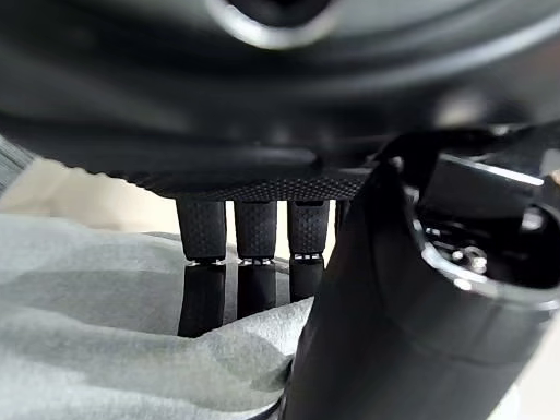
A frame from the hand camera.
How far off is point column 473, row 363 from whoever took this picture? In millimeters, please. Somewhere near 60 mm.
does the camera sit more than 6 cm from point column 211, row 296 yes
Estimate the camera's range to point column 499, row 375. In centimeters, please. It's roughly 6.3 cm from the lens.
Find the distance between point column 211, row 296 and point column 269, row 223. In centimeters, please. ~3.5 cm
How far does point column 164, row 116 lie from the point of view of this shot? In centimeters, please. I'd estimate 5.6 cm.
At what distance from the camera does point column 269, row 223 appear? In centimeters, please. Depth: 12.3 cm.
